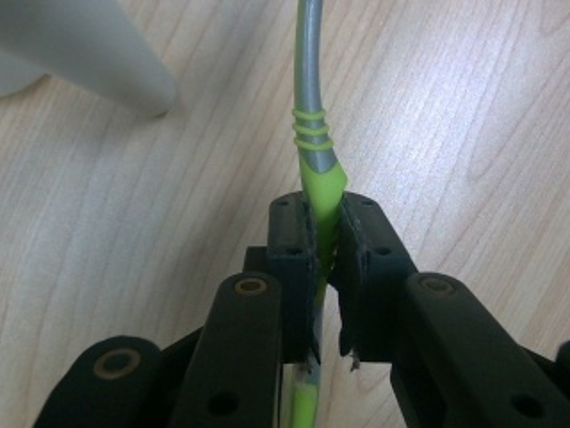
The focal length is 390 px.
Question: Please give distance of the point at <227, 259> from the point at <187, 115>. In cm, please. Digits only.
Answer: 5.3

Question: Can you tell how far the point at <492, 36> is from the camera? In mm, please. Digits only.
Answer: 138

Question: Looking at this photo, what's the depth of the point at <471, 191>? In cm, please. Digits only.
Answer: 14.0

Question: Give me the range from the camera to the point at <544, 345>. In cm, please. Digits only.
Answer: 14.5

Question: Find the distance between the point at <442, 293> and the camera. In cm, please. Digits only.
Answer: 7.1

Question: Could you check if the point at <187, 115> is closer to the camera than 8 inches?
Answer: Yes

